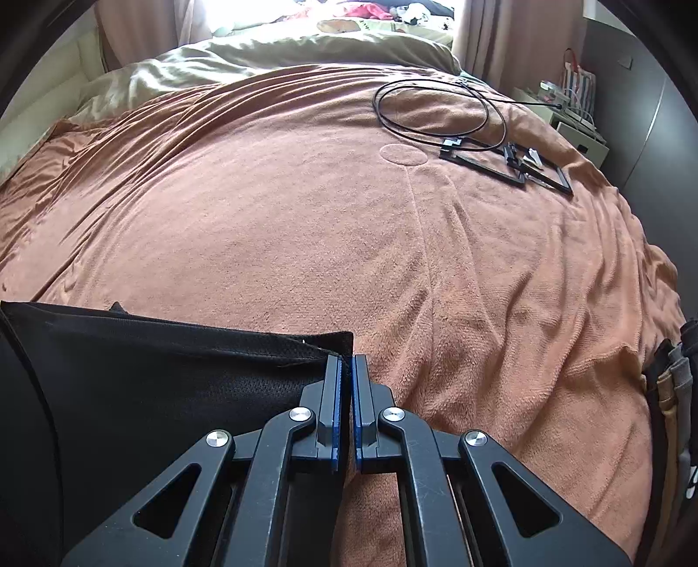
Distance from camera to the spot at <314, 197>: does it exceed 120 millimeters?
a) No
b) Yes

b

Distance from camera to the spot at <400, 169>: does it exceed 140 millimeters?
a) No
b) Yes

b

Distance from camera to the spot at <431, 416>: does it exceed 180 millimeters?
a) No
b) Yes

a

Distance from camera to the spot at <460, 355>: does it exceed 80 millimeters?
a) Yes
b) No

a

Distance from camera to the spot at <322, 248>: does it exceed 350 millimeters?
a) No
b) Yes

a

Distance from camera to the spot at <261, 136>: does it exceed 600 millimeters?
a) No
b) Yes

a

